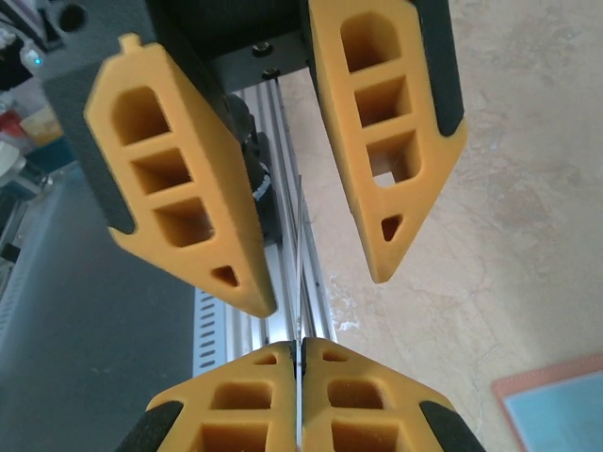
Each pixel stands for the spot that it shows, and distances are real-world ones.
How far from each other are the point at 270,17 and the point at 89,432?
459 mm

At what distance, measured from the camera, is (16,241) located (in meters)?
0.69

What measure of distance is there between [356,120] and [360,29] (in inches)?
0.71

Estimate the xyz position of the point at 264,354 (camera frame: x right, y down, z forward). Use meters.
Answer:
(-0.008, 0.029, 0.082)

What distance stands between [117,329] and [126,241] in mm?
444

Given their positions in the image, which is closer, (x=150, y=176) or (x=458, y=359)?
(x=150, y=176)

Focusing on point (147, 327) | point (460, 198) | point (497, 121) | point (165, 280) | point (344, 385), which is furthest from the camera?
point (165, 280)

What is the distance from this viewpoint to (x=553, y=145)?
1.188ft

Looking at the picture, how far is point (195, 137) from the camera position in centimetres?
7.5

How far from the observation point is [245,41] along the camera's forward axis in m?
0.11

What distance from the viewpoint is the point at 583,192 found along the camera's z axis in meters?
0.33

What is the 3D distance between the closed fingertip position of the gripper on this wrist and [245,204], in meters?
0.04

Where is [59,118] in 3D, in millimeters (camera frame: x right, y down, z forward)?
(-48, -21, 74)

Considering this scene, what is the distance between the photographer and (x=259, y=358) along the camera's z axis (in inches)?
3.16

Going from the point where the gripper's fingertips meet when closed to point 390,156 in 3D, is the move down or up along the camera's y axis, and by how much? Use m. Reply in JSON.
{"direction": "up", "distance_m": 0.050}

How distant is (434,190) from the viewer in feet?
0.26

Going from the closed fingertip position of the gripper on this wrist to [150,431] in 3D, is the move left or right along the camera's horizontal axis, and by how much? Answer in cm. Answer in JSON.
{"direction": "left", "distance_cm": 2.3}

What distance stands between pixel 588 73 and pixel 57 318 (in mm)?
723

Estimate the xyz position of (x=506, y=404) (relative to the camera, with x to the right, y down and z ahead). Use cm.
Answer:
(14.7, 12.8, 26.1)

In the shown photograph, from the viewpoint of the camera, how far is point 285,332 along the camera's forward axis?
14.54 inches

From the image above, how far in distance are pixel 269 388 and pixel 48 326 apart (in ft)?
1.89

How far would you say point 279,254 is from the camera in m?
0.42

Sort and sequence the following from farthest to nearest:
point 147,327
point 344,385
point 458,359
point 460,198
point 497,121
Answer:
point 147,327
point 497,121
point 460,198
point 458,359
point 344,385

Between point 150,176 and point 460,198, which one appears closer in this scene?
point 150,176

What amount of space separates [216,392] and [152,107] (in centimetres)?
5.9

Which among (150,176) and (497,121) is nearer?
(150,176)

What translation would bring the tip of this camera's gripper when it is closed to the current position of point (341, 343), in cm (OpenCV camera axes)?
(3.8, 7.6, 24.6)
